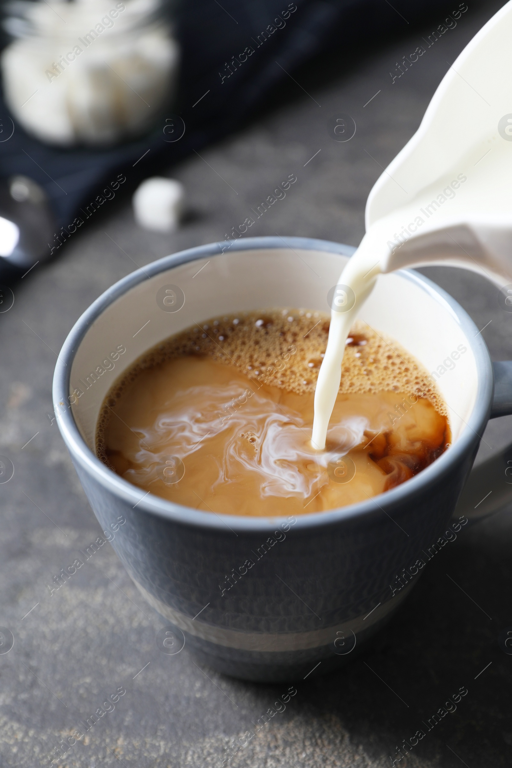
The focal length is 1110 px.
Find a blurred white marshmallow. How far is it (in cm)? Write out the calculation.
Pixel: (158, 204)
Edges: (154, 230), (163, 178)
Apparent span = √((163 - 154)² + (230 - 178)²) = 53 px
Real span ≈ 1.7 cm
Depth = focal length · real span / apparent span = 1110 · 1.7 / 53 = 35.6 cm
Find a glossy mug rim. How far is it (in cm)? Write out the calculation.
Pixel: (262, 522)
Edges: (53, 396), (489, 402)
Apparent span = √((489 - 53)² + (402 - 396)²) = 436 px
Real span ≈ 8.2 cm
Depth = focal length · real span / apparent span = 1110 · 8.2 / 436 = 20.9 cm
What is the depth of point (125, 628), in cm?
25.0
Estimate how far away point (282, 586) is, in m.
0.201
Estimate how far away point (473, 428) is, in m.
0.207
